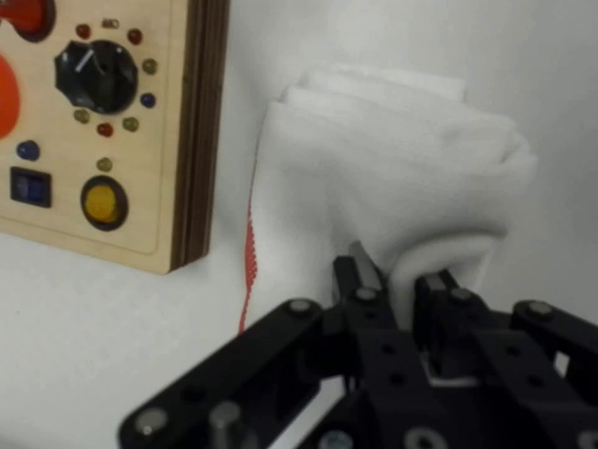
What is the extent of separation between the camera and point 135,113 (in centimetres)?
18.3

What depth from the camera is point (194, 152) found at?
190 mm

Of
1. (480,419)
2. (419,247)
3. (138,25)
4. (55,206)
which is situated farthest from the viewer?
(55,206)

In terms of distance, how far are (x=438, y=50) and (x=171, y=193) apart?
11.6 centimetres

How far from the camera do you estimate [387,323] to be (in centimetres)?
11.6

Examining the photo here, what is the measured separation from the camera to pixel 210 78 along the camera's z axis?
0.19 meters

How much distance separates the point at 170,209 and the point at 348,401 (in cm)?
12.0

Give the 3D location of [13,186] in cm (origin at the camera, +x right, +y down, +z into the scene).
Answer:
(-12.9, -1.7, 20.7)

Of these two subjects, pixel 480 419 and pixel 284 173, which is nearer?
pixel 480 419

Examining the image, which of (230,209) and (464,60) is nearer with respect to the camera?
(464,60)

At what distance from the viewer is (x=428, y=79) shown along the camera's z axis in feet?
0.55

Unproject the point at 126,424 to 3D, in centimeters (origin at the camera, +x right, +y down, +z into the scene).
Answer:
(-3.1, 3.5, 8.1)

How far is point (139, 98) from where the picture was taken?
0.18 m

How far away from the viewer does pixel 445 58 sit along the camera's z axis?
169 millimetres

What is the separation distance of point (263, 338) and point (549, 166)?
0.12 m

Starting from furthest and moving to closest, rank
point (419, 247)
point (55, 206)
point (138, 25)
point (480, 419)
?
point (55, 206) → point (138, 25) → point (419, 247) → point (480, 419)

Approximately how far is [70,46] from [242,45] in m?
0.07

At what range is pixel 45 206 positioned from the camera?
203 mm

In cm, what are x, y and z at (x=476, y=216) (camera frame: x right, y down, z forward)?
(5.6, -0.3, 14.5)

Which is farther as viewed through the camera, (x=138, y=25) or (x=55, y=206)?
(x=55, y=206)

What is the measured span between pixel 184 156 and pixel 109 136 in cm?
3.3

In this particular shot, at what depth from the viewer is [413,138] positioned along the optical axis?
5.81 inches

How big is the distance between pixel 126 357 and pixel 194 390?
180mm
